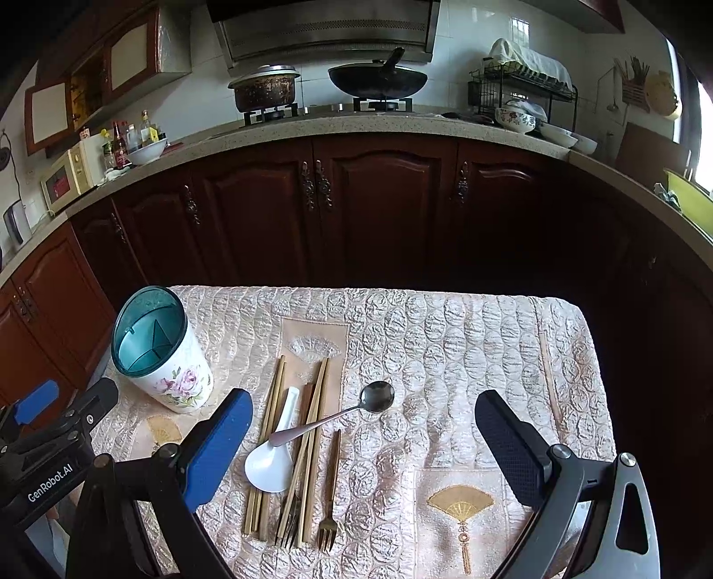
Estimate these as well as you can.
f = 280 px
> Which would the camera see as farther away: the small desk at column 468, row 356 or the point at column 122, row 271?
point at column 122, row 271
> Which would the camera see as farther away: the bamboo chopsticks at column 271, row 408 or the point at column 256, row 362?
point at column 256, row 362
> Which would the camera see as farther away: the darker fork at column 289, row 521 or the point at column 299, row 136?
point at column 299, row 136
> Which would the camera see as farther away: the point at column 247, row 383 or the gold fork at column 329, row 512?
point at column 247, row 383
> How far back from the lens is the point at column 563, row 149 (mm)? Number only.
547
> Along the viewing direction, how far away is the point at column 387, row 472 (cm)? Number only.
25.1
